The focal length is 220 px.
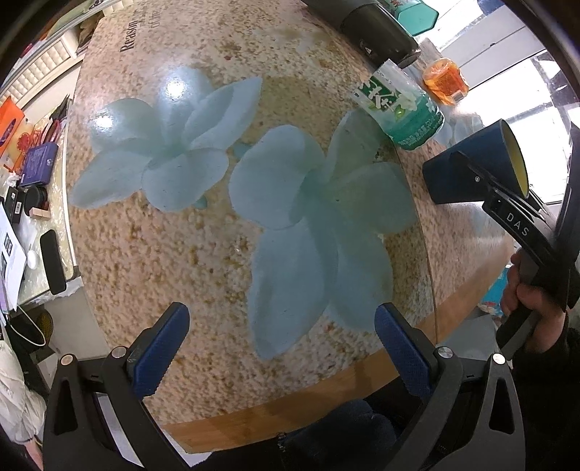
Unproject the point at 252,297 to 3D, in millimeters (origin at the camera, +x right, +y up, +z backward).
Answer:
(-25, -43, -165)

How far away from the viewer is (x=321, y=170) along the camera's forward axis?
18.0 cm

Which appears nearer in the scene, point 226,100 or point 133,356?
point 133,356

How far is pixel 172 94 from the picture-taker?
15.2 cm

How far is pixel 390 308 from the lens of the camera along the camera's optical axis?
0.321ft

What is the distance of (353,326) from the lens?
0.601 feet

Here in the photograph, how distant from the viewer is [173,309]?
0.312ft

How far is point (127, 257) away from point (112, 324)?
6.2 cm

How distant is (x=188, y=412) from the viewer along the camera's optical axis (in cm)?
14.6

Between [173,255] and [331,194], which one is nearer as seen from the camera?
[173,255]

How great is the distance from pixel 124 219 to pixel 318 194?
0.160 metres

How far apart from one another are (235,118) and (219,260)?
118 mm

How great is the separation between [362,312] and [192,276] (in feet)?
0.483

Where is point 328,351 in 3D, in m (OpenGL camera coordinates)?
(0.038, -0.098, -0.178)

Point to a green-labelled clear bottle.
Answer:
(399, 109)

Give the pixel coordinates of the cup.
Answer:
[488, 151]

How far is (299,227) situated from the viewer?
6.87 inches

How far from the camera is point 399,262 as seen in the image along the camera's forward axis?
19.6 cm

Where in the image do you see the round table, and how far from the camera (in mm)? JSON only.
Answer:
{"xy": [182, 254], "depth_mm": 154}
